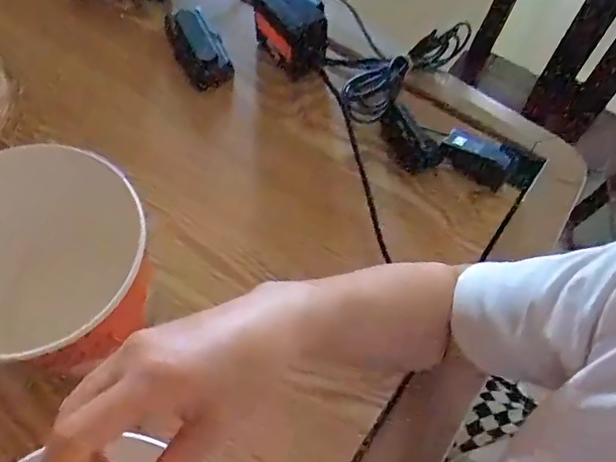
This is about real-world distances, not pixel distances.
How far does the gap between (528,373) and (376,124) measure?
32.3 cm

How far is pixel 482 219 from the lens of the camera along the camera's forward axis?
563mm

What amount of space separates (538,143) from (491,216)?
0.388 feet

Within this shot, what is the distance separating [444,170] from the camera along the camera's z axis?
1.888ft

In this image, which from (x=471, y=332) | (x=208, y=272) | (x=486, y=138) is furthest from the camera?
(x=486, y=138)

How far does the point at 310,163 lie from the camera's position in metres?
0.586

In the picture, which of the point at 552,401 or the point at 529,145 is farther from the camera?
the point at 529,145

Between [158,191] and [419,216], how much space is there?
0.886ft

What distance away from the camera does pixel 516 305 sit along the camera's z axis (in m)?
0.363

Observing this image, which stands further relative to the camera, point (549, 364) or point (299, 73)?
point (299, 73)

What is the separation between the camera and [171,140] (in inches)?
24.16

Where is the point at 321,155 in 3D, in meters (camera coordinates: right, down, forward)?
(0.014, -0.079, 0.589)

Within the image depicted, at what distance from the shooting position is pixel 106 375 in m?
0.253

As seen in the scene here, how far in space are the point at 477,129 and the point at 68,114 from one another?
1.469 ft

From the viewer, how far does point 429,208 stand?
577mm

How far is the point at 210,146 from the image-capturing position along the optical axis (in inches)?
23.71

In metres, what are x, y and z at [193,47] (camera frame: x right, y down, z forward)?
(-0.135, -0.216, 0.662)

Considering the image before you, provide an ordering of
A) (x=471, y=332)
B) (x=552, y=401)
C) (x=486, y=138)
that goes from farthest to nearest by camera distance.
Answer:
1. (x=486, y=138)
2. (x=471, y=332)
3. (x=552, y=401)

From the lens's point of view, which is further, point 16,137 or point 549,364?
point 16,137

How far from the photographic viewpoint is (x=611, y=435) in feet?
0.953

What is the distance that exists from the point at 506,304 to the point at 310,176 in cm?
26.9

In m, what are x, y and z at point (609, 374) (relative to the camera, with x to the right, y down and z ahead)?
(0.158, 0.075, 0.294)

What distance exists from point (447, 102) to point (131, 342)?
49.1 cm
